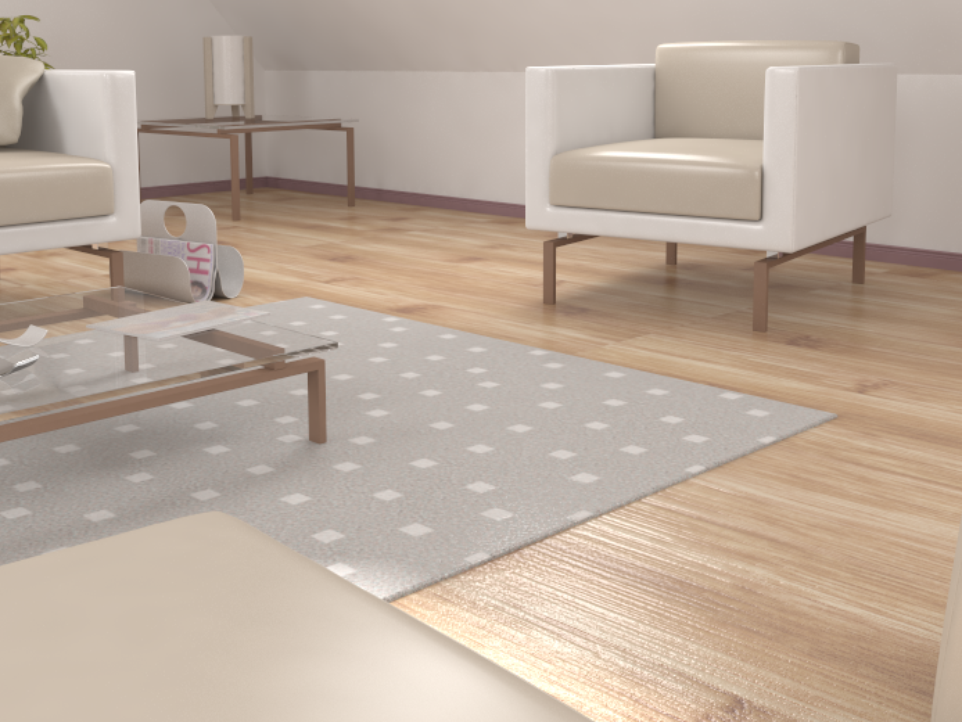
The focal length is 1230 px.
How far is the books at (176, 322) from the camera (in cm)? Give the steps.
Edges: (88, 326), (264, 313)
True size: about 32.4 cm
Size in the image = sqrt((264 - 88)^2 + (326 - 313)^2) = 176 px
Depth = focal length * true size / size in the image = 1230 * 32.4 / 176 = 226.4 cm
